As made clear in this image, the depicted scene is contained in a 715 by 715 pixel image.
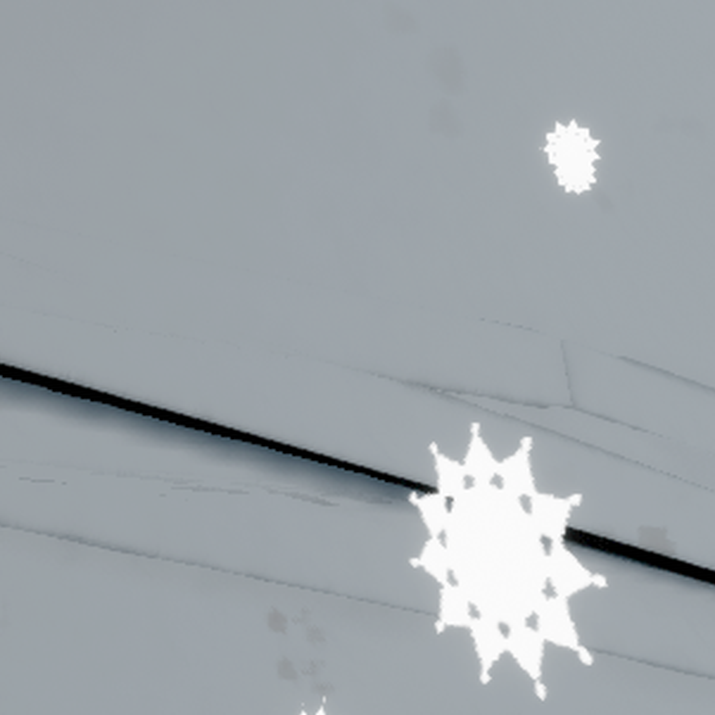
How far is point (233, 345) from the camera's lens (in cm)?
264

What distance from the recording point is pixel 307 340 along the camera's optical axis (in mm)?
2849

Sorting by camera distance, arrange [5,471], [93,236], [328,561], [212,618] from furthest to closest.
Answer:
[328,561] → [212,618] → [93,236] → [5,471]

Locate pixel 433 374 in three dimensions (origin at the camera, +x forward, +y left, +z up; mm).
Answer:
(3182, -286, -46)

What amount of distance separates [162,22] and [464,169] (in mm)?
1649

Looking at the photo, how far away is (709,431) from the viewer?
4.15 meters

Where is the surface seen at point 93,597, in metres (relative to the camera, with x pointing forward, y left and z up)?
(2.43, 0.83, -0.73)

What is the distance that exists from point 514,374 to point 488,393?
0.19 meters

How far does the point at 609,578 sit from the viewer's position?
12.3ft

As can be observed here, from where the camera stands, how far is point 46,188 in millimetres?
2407

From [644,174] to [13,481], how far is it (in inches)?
159

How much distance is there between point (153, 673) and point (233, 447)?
0.73 meters

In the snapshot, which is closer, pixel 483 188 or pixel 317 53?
pixel 317 53

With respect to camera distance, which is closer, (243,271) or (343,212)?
(243,271)

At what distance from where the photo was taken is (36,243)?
7.56 feet

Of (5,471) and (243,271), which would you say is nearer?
(5,471)

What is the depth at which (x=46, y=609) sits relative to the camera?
234 centimetres

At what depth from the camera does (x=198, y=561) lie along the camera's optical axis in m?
2.60

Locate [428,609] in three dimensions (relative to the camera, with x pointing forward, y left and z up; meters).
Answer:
(3.12, -0.24, -0.90)

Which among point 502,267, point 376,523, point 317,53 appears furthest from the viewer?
point 502,267

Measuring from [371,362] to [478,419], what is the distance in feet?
1.78

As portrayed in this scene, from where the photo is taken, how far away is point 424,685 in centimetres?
308

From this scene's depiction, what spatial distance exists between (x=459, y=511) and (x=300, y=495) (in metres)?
2.23
